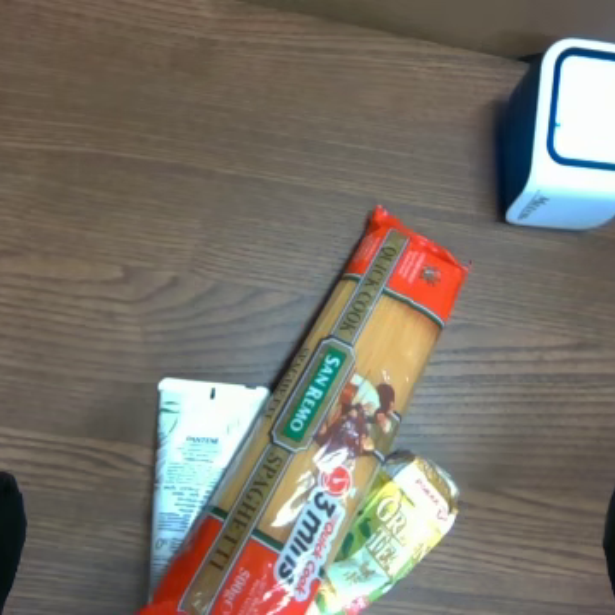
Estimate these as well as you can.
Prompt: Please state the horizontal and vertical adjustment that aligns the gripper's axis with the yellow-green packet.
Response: The move is 60 mm right and 194 mm down.

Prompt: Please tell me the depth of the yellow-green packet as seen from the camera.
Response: Around 341 mm.

